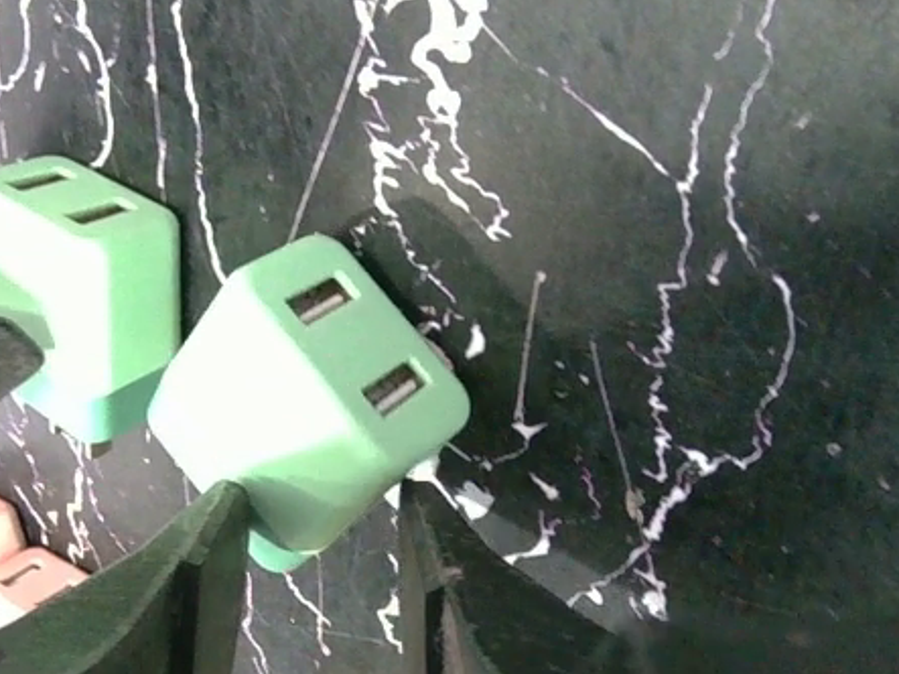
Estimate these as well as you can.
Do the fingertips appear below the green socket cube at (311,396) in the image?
Yes.

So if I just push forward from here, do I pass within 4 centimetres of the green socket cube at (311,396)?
Yes.

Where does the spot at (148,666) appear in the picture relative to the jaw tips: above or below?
Below.

